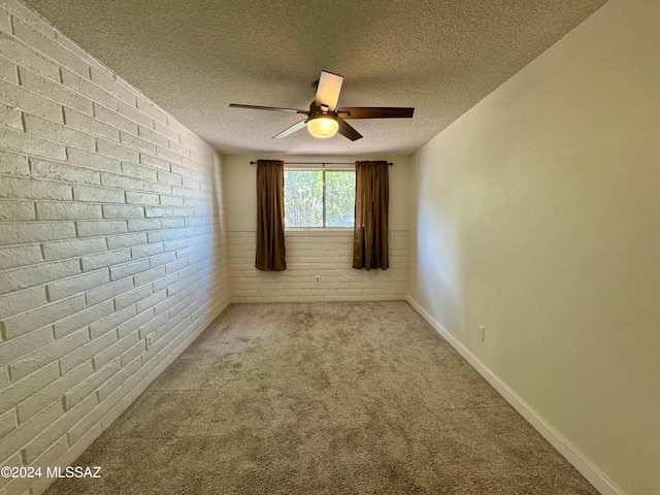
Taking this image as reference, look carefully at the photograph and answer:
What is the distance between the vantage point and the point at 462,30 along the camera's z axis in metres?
1.29

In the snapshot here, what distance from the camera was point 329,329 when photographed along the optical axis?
2.98 m

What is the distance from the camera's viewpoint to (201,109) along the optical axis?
220cm

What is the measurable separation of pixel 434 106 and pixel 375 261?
2.19 metres

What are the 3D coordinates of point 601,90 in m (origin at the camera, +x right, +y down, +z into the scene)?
(1.25, -0.72, 1.19)

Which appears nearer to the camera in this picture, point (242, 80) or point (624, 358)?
point (624, 358)

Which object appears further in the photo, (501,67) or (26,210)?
(501,67)

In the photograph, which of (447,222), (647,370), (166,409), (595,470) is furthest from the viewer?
(447,222)

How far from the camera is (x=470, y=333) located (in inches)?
89.5

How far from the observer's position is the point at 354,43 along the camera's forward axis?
1.39 m

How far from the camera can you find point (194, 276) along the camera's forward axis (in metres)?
2.78

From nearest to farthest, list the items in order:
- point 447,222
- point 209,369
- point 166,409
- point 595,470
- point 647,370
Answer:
point 647,370 → point 595,470 → point 166,409 → point 209,369 → point 447,222

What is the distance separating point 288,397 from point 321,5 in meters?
2.27

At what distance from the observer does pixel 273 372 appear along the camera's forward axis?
2.15 metres

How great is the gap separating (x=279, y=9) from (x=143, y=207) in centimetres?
161

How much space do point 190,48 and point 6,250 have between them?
1.29 meters

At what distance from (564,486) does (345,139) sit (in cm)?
310

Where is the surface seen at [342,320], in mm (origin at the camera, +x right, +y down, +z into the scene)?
(162, 914, 3254)

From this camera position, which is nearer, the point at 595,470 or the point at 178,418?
the point at 595,470

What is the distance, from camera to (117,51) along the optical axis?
1.44 metres

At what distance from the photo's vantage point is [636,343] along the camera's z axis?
1.06m

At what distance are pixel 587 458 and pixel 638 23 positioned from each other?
1.94 meters

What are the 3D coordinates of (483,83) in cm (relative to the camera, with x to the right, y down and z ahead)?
(107, -114, 180)
